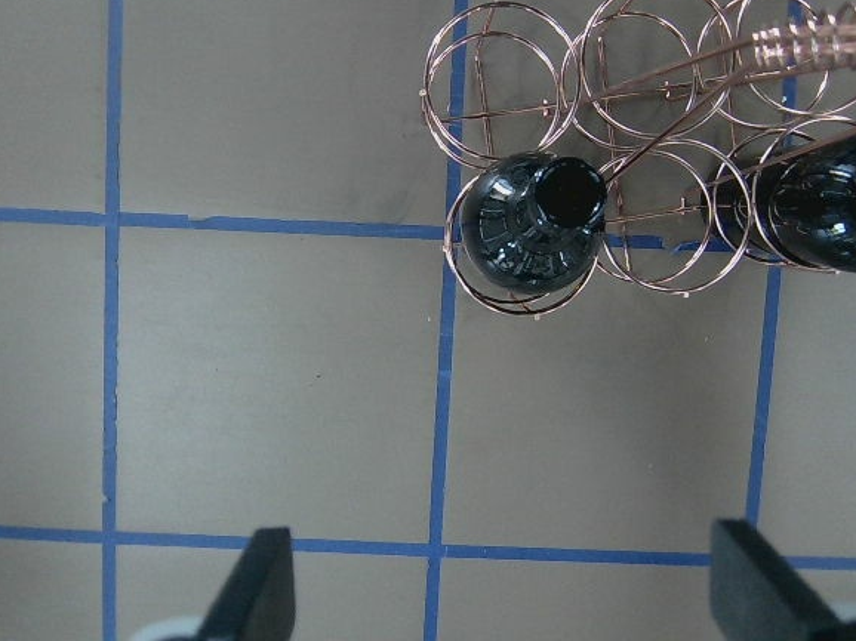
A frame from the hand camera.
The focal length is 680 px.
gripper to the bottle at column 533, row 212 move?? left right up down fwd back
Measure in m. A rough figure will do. 0.02 metres to the right; 0.08 metres up; 0.09 metres forward
